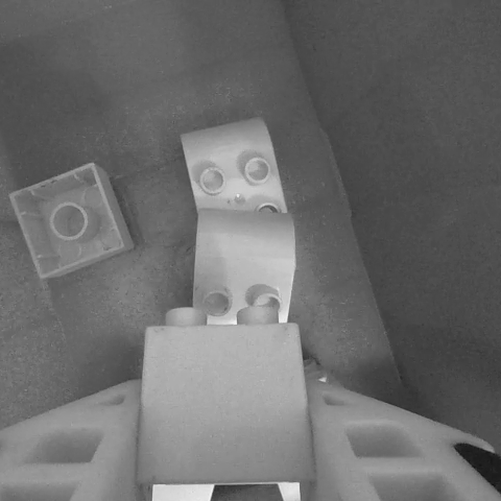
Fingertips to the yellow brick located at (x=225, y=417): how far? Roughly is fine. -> 0.02 m
